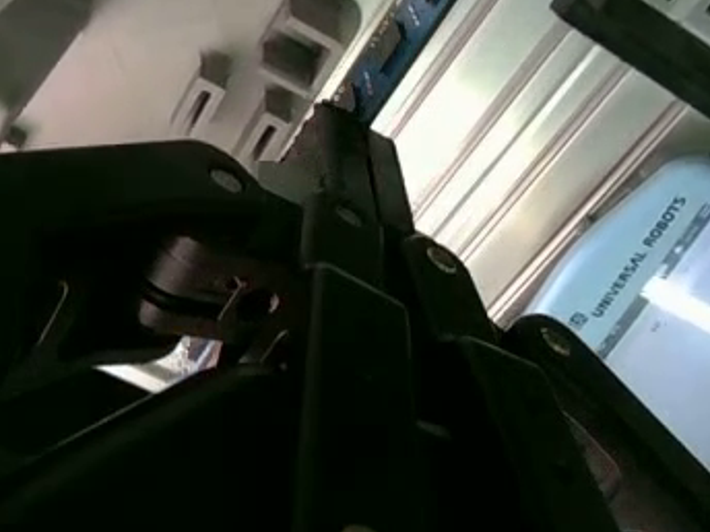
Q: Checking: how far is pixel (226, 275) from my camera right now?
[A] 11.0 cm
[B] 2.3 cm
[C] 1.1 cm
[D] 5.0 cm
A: [A]
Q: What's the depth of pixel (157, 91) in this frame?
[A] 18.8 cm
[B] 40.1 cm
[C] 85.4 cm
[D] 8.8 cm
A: [B]
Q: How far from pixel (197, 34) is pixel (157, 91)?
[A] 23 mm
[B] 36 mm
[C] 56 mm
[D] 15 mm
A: [B]
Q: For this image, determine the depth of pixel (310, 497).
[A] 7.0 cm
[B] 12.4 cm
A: [A]
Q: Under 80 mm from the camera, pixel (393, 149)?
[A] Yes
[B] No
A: [B]
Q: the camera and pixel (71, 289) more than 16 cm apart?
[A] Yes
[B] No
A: [B]
